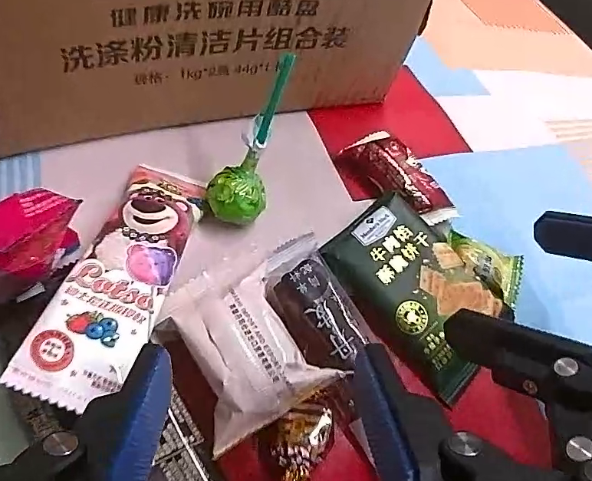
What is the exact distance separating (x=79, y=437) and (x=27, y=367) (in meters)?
0.061

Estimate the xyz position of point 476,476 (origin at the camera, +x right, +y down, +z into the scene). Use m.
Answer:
(0.031, 0.039, 0.068)

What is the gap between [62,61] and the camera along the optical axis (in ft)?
0.544

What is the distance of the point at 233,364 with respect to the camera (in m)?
0.144

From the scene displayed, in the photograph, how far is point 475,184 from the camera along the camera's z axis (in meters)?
0.258

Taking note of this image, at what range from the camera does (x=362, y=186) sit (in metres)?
0.237

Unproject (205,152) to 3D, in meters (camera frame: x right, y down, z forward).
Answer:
(-0.044, -0.043, 0.226)

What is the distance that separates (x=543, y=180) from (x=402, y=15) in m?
0.146

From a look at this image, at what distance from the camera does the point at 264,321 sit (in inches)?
6.07

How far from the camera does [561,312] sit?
0.222 m

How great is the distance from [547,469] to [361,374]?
0.052 metres

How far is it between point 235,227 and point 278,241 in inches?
0.80

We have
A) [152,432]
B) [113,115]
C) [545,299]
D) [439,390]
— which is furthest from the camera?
[545,299]

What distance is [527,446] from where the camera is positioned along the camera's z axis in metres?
0.179

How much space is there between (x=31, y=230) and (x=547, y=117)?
35.5 cm

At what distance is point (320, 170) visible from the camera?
0.236 metres

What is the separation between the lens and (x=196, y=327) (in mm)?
154

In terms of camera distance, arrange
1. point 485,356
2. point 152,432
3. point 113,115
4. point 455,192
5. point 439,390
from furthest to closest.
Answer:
point 455,192
point 113,115
point 439,390
point 485,356
point 152,432

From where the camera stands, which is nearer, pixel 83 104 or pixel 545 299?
pixel 83 104

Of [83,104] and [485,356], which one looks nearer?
[485,356]

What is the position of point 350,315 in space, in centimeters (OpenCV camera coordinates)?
(2.1, 2.9, 17.7)

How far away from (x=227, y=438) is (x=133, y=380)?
0.056 m

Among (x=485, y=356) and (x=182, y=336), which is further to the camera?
(x=182, y=336)
